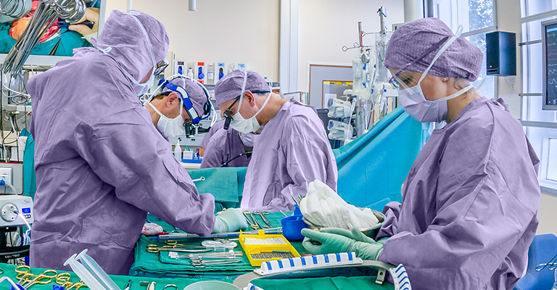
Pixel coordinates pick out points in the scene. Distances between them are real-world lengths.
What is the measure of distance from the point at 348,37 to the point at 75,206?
595 centimetres

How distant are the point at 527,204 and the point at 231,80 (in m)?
1.91

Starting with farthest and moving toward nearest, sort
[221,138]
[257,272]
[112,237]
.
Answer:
1. [221,138]
2. [112,237]
3. [257,272]

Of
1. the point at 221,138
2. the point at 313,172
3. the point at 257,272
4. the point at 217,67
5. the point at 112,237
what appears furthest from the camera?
the point at 217,67

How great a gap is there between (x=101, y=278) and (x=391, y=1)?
7021 millimetres

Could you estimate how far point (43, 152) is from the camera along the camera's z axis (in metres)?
1.41

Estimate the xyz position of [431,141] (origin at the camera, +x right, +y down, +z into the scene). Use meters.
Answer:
(0.49, -0.01, 1.36)

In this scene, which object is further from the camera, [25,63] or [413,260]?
[25,63]

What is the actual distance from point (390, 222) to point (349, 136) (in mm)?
2605

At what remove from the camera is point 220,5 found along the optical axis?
20.6 feet

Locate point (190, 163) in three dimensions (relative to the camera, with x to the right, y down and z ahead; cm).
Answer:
(-94, 20, 451)

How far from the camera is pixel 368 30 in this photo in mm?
6879

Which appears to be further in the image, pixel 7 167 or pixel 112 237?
pixel 7 167

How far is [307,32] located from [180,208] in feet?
18.5

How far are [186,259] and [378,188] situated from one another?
189cm

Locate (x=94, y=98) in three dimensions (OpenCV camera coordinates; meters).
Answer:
(-0.60, -0.15, 1.38)

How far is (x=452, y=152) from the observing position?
1.19 m

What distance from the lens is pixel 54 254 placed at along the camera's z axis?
55.2 inches

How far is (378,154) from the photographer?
2953 millimetres

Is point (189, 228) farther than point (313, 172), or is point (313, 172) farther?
point (313, 172)

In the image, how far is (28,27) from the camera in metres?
2.28

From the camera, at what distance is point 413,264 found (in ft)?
3.56

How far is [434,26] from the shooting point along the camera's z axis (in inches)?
54.9
